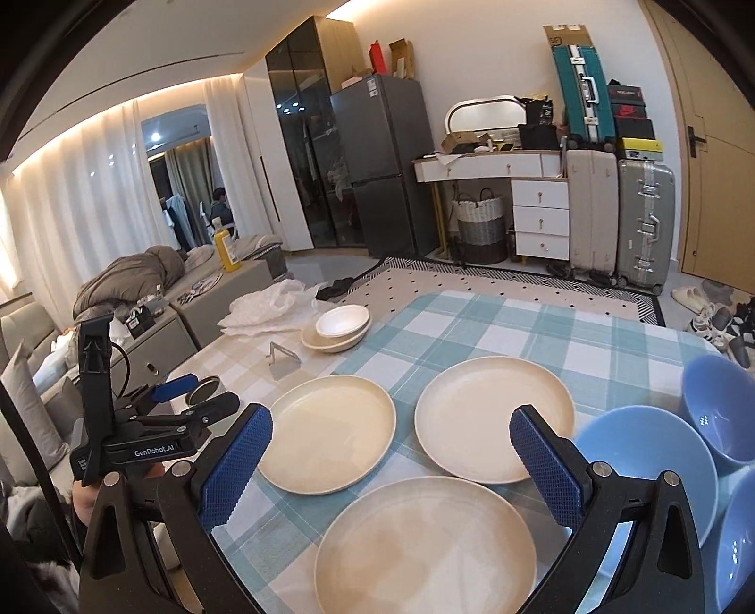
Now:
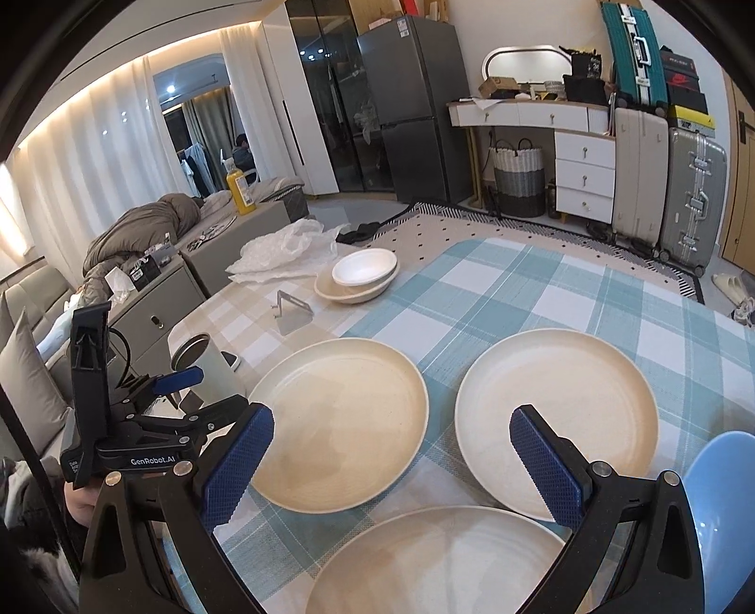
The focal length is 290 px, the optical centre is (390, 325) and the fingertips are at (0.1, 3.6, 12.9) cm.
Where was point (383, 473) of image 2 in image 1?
[365, 464]
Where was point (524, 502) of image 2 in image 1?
[474, 475]
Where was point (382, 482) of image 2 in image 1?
[362, 471]
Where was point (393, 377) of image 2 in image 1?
[368, 401]
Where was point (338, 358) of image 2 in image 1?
[324, 391]
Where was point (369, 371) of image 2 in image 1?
[351, 398]
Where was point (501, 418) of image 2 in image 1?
[451, 422]
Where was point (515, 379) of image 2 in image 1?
[461, 395]
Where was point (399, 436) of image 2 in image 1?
[374, 440]
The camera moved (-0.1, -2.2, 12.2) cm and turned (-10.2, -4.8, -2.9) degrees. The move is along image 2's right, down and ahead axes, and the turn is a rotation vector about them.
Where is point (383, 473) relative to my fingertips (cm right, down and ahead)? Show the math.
Match in image 1: (365, 464)
Lens distortion: small
Without the rotation = (365, 464) rotated by (10.2, 4.8, 2.9) degrees = (385, 404)
Parallax in y = 404 - 473 = -69 px
Pixels from centre = 404 - 325 = 79 px
Depth = (focal length × move down - pixels from centre × move ahead) / parallax = (290 × (-2.2) - 79 × 12.2) / (-69) = (-638 - 963.8) / (-69) = -1601.8 / (-69) = 23.2 cm
Right of the camera ≈ -0.6 cm
Down from the camera ≈ 13.0 cm
Offset = (right, down, depth) - fingertips = (-0.6, 13.0, 23.2) - (0.1, 3.6, 12.9) = (-0.7, 9.4, 10.3) cm
If I closed now, would that point be between the fingertips? no
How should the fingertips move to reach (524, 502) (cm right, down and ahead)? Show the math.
Match in image 1: (474, 475)
Lens distortion: too large to triangulate
Estimated depth ≈ 18.5 cm
Right of the camera ≈ 10.9 cm
Down from the camera ≈ 14.4 cm
Offset = (right, down, depth) - fingertips = (10.9, 14.4, 18.5) - (0.1, 3.6, 12.9) = (10.8, 10.8, 5.6) cm
If I closed now, would that point be between the fingertips? no
